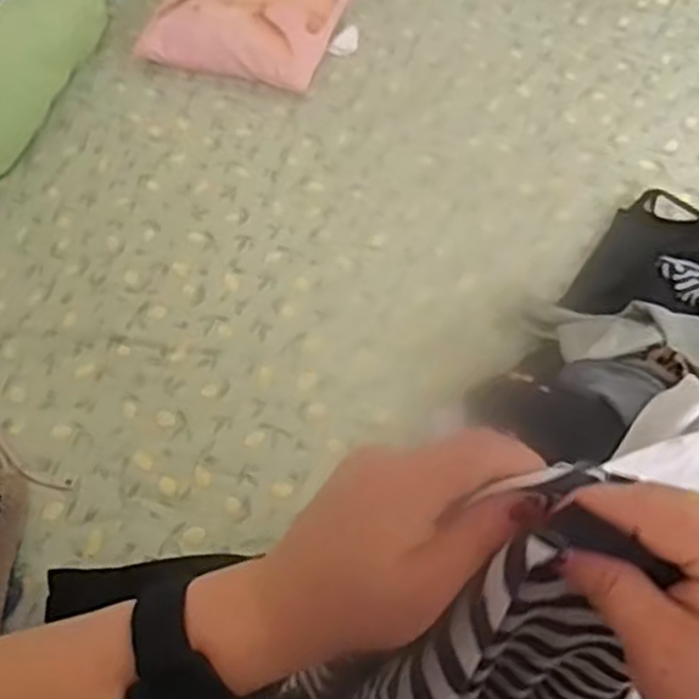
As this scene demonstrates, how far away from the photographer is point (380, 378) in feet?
3.521

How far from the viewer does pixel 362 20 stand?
153.3 cm

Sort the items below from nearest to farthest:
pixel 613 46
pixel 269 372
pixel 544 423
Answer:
pixel 544 423 → pixel 269 372 → pixel 613 46

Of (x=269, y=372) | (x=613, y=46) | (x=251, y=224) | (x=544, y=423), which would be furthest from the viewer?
(x=613, y=46)

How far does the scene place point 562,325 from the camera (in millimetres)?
1071

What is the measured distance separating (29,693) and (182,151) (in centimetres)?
110.3

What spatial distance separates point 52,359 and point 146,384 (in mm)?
126

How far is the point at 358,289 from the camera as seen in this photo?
118.0 cm

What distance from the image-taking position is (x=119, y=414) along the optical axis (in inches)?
40.72

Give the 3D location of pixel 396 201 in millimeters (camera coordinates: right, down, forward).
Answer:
(65, -212, 1296)

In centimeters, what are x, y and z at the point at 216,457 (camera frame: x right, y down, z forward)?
(-16.0, 13.0, 100.0)

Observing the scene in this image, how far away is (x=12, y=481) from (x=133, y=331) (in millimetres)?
257

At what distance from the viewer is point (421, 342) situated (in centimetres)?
111.1

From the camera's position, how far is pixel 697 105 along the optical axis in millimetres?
1448

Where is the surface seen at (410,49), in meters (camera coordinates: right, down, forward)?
(0.098, -0.496, 1.506)

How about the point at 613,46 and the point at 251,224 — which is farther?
the point at 613,46

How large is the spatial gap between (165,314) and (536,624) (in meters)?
0.861

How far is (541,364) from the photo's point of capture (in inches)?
39.64

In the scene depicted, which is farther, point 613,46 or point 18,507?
point 613,46

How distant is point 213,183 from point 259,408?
0.406 metres

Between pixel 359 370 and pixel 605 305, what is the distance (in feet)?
1.136

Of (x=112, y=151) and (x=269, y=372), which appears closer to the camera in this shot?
(x=269, y=372)

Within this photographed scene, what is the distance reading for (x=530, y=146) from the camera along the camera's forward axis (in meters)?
1.367
